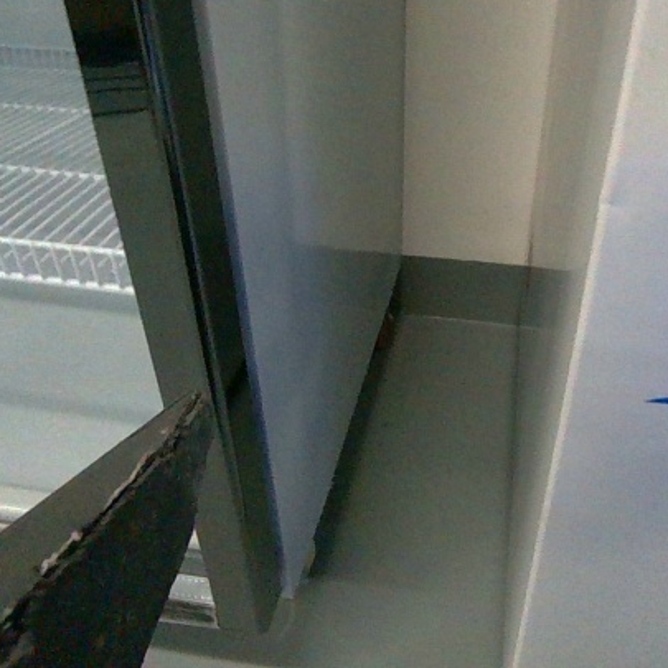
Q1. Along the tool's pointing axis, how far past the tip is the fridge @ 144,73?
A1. 182 mm

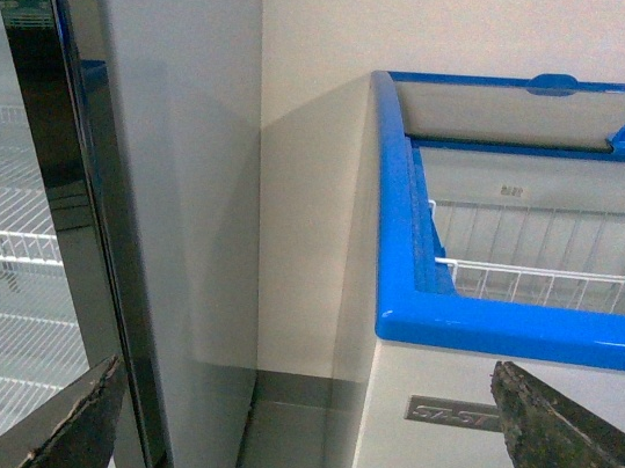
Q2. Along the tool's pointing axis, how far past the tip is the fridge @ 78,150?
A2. 182 mm

